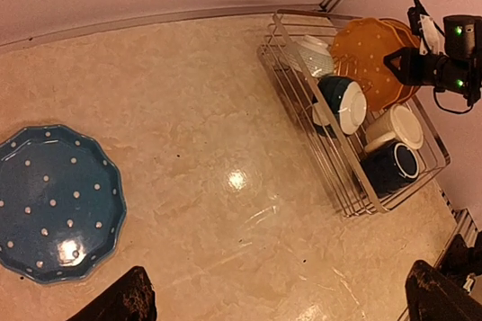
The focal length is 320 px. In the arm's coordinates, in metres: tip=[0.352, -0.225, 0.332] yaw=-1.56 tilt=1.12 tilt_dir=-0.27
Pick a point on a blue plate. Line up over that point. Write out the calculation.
Blue plate: at (56, 204)
Going straight down, the gripper lands at: (146, 298)
Gap right in the image ~ -0.129 m
Gap up in the image ~ 0.090 m
Image right, in the arm's axes = (cos(yaw), sin(yaw)) = (cos(-1.56), sin(-1.56)) = (0.011, -1.000)
Image up, in the arm's axes = (-sin(yaw), cos(yaw)) = (1.000, 0.011)
Move = gap right * image right + gap up * image up = -0.129 * (0.011, -1.000) + 0.090 * (1.000, 0.011) = (0.089, 0.130) m
Target = tip + move = (0.352, -0.225) + (0.089, 0.130) = (0.441, -0.095) m
Distance to move = sqrt(0.089**2 + 0.130**2) = 0.158 m
Already lined up (within 0.02 m)? 0.158 >= 0.02, so no
